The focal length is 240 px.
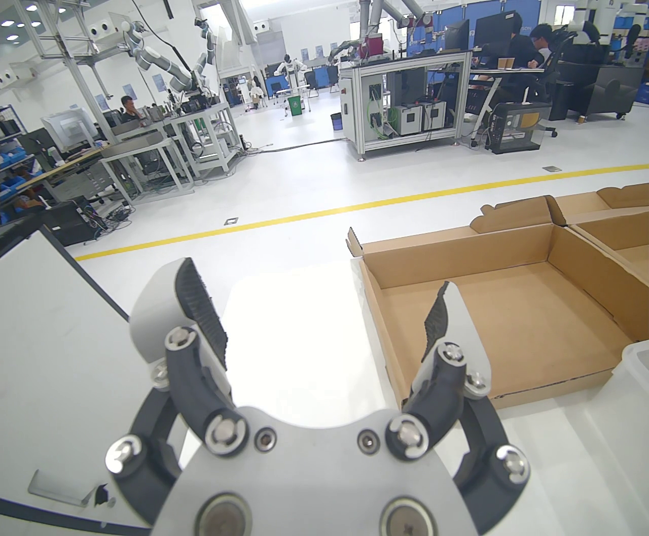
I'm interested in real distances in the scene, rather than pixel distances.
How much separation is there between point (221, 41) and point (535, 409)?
21.253 feet

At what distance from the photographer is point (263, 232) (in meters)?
2.059

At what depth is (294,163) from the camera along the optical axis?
3.247m

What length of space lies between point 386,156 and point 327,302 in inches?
115.47

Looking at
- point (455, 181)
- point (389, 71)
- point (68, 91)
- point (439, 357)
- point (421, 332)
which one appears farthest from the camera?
point (68, 91)

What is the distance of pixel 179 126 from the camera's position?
10.492ft

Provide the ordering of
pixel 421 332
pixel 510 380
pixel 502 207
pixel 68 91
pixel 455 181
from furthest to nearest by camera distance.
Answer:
1. pixel 68 91
2. pixel 455 181
3. pixel 502 207
4. pixel 421 332
5. pixel 510 380

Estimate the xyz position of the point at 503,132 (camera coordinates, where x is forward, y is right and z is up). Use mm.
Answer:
(2419, 1971, 1465)

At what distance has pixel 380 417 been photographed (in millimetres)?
64

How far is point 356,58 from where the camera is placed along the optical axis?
269.8cm

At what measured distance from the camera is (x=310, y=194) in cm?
244.5

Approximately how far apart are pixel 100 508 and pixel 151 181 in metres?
4.458

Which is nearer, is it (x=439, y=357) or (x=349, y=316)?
(x=439, y=357)

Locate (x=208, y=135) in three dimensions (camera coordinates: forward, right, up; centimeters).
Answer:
(348.6, -159.1, 199.5)

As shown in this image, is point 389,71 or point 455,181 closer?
point 455,181

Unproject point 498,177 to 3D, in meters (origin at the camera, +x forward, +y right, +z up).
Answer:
(2.066, 1.610, 0.826)

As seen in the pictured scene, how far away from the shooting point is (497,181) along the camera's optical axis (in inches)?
80.13

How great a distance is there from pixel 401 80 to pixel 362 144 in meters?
0.838

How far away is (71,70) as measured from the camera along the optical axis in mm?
2774

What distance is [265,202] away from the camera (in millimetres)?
2493

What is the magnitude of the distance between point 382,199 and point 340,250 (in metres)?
0.775

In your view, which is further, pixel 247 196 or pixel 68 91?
pixel 68 91

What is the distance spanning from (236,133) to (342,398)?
4557 millimetres
